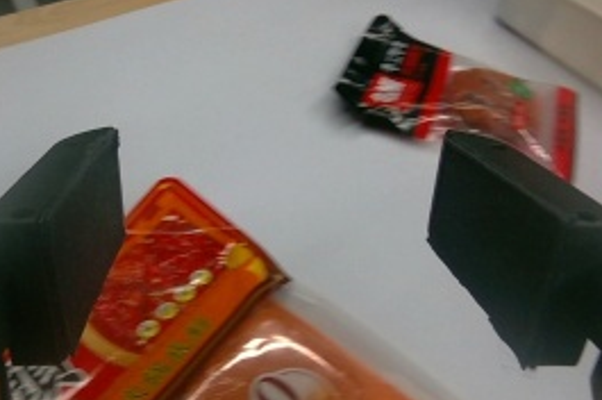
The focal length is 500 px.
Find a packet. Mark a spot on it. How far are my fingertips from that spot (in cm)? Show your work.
Where the fingertips would meet: at (268, 163), depth ≈ 10.8 cm
Packet: at (412, 87), depth ≈ 33.5 cm
Ahead = object depth - fingertip depth = 33.5 - 10.8 = 22.7 cm
Right of the fingertips ≈ 10.8 cm
Down from the fingertips ≈ -6.2 cm
Straight-line distance = √(ahead² + right² + down²) = √(22.7² + 10.8² + (-6.2)²) = 25.9 cm
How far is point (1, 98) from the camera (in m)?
0.32
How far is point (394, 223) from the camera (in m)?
0.28
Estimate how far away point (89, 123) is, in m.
0.32
